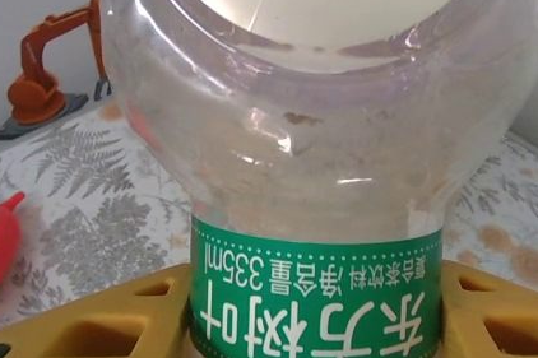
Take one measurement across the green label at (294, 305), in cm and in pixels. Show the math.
Actual size ≈ 3.6 cm
Opposite edges: (191, 300), (439, 314)
Size in pixels = √((439 − 191)² + (314 − 300)²) = 248 px
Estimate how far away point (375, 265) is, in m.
0.067
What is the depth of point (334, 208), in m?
0.068
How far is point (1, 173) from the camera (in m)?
0.560
